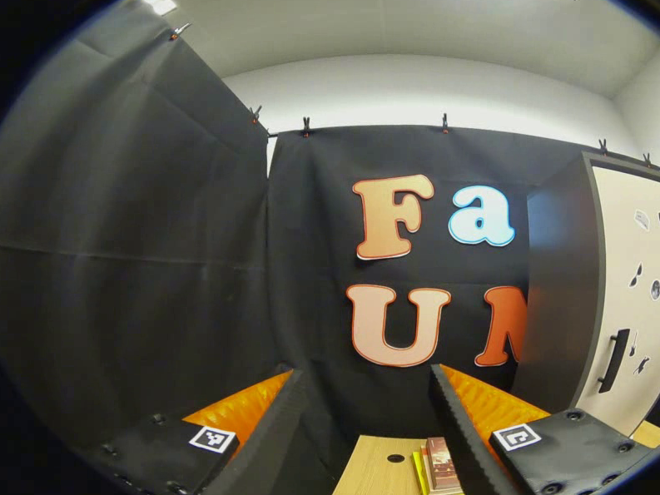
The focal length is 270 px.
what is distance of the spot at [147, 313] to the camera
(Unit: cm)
41.1 cm or so.
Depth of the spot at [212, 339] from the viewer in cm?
Maybe 57.2 cm.
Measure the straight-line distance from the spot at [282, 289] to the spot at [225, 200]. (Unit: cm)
They're about 37.2 cm apart.
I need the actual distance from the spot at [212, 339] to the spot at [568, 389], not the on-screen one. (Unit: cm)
Around 78.0 cm.
